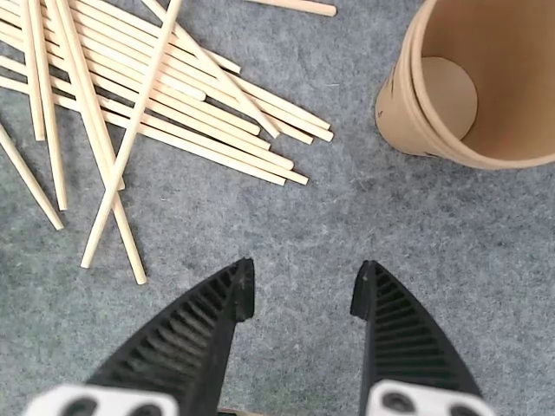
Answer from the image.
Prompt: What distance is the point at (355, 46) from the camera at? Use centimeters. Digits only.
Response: 23

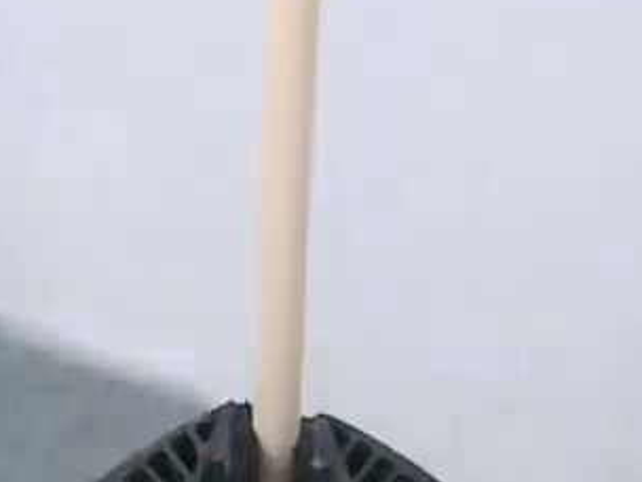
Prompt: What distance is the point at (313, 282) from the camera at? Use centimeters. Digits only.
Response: 43

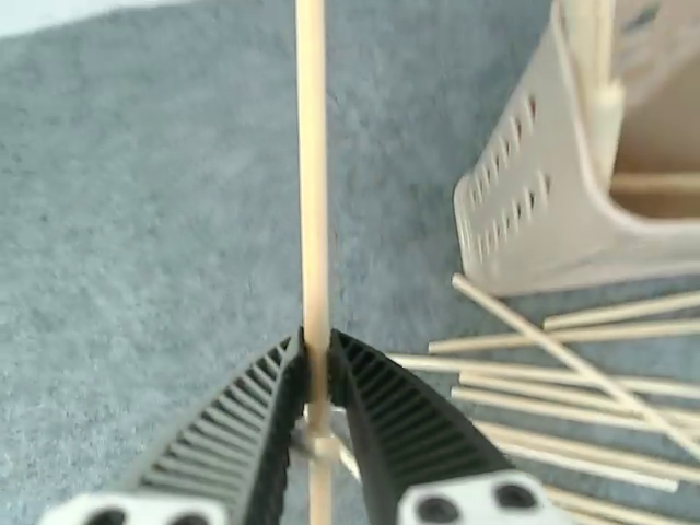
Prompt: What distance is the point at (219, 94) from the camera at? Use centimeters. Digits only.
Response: 30

